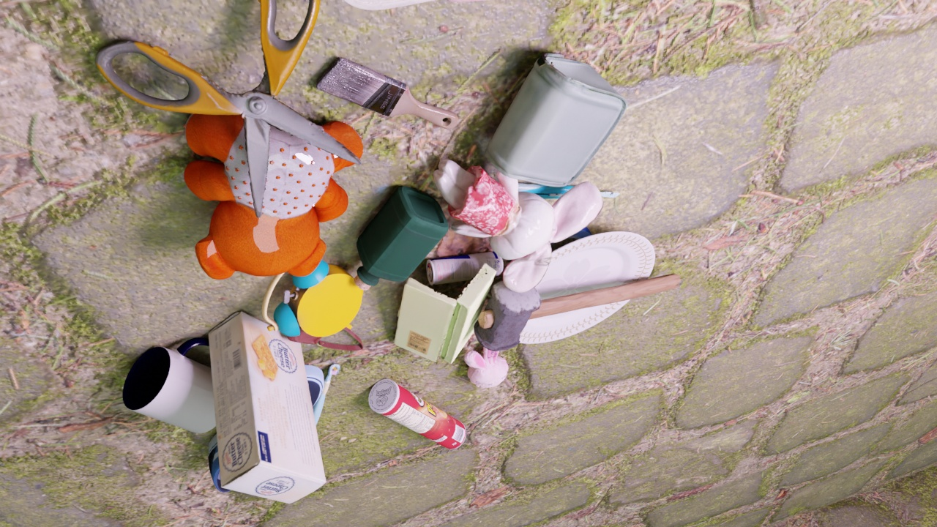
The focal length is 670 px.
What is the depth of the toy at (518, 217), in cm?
75.4
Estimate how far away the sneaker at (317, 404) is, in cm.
93.4
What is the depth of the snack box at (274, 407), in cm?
78.2
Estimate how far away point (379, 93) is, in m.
0.644
